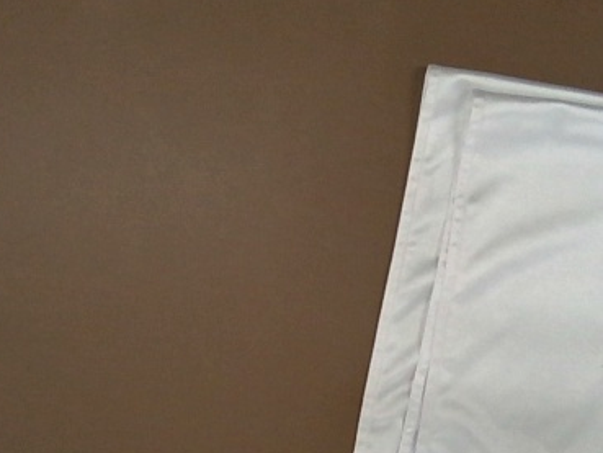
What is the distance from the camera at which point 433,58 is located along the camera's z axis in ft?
1.91

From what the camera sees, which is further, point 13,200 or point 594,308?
point 13,200

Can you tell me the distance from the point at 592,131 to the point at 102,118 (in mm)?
444

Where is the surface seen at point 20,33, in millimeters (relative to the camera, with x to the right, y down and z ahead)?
(-251, -171, 604)

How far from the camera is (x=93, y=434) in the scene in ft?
1.93

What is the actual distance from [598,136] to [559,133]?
0.04m

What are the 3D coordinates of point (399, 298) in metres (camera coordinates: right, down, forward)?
(0.090, 0.066, 0.573)

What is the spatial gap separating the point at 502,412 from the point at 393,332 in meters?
0.13

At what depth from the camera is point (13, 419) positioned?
593mm

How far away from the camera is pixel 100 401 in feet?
1.93

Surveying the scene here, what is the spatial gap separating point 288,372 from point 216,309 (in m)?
0.09

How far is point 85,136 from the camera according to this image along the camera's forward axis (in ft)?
1.96

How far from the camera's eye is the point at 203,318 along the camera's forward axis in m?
0.59

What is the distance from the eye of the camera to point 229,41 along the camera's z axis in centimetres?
59.3

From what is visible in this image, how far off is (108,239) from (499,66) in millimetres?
389

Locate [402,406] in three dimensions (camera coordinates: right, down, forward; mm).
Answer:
(94, 167, 570)

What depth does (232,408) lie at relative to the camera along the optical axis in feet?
1.91

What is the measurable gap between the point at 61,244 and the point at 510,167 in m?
0.42

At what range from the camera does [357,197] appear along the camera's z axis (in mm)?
581
